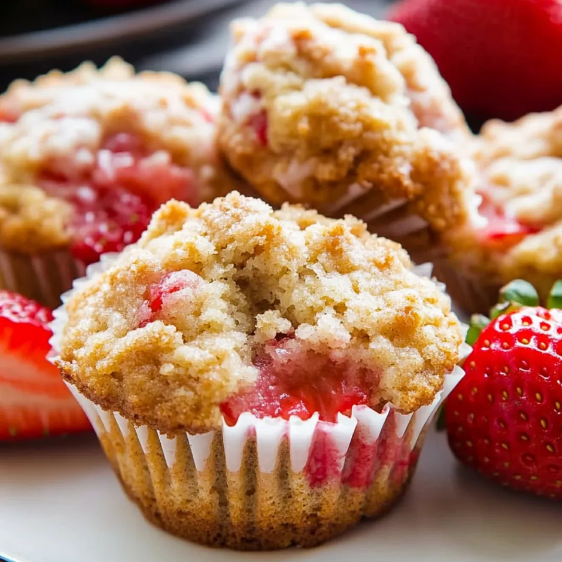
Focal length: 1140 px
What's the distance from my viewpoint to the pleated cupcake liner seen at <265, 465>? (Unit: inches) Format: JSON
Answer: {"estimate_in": 7.7}
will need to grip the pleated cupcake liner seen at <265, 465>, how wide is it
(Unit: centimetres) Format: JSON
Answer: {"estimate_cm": 5.6}
